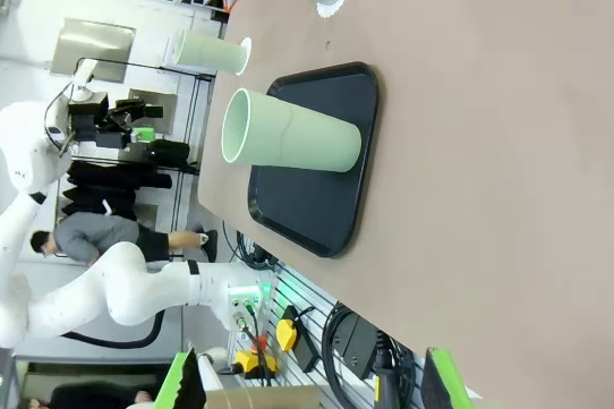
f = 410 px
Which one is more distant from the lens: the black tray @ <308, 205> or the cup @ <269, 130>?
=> That would be the black tray.
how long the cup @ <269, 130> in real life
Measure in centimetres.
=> Somewhere around 17.1 cm.
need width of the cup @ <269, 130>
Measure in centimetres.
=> Maybe 7.2 cm.
